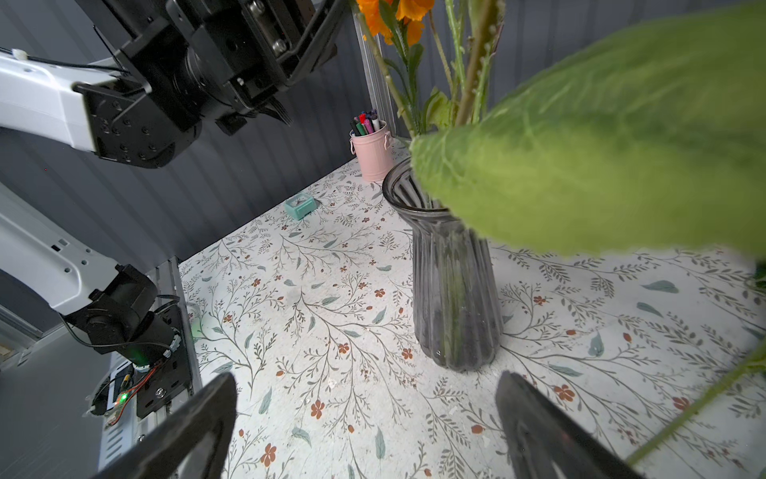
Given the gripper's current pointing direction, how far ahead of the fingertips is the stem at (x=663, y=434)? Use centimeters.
~7.2 cm

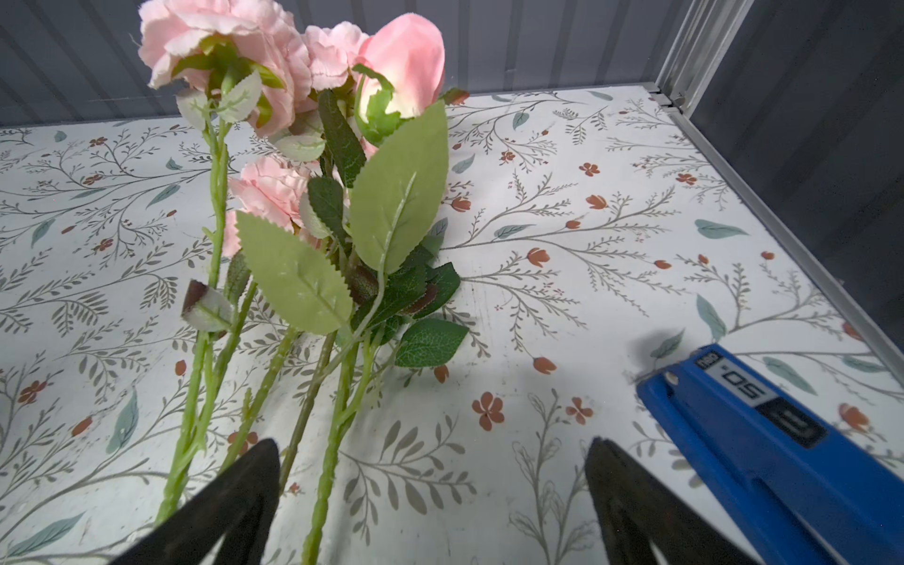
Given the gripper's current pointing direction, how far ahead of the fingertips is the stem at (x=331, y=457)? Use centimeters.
~3.3 cm

